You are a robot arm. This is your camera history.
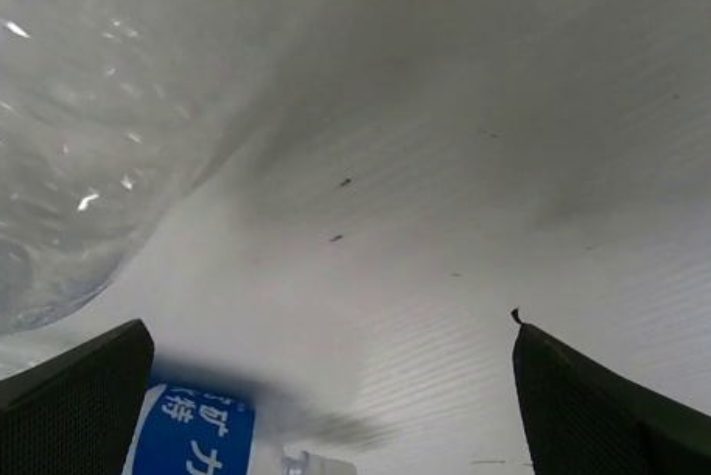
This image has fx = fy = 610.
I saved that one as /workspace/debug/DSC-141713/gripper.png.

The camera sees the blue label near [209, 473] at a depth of 8.8 inches.
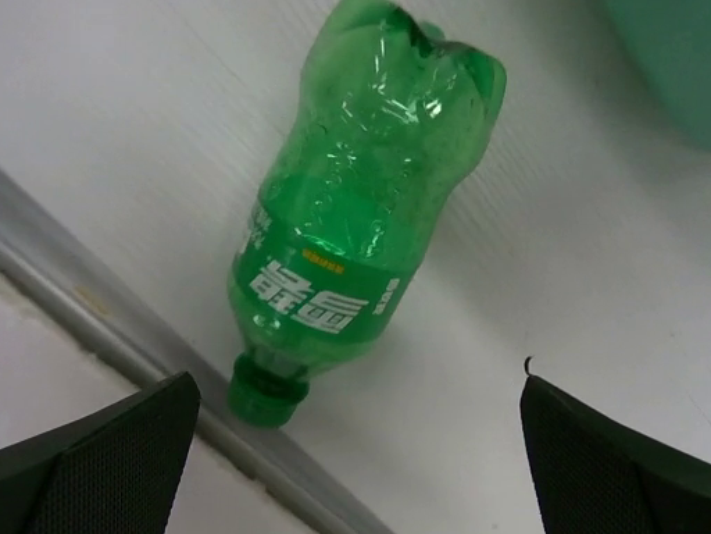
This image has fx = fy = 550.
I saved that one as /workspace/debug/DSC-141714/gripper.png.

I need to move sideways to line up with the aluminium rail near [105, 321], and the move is 4.5 inches to the left.
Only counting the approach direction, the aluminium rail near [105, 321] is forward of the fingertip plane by 2.7 inches.
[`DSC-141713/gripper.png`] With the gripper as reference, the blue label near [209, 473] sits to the left.
